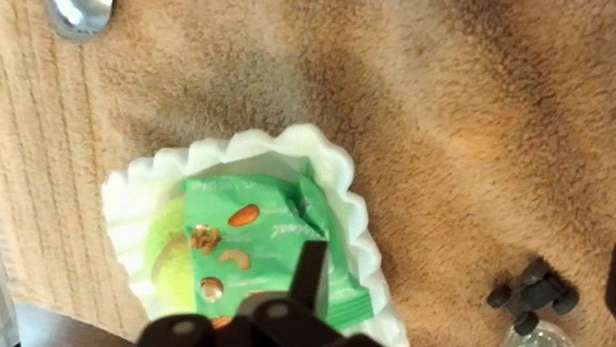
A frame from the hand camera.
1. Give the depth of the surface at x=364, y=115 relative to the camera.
244 mm.
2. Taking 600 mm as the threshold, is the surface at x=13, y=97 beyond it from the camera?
No.
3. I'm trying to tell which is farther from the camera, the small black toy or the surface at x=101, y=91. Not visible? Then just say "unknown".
The surface at x=101, y=91.
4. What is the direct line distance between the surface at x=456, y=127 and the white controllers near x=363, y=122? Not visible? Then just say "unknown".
unknown
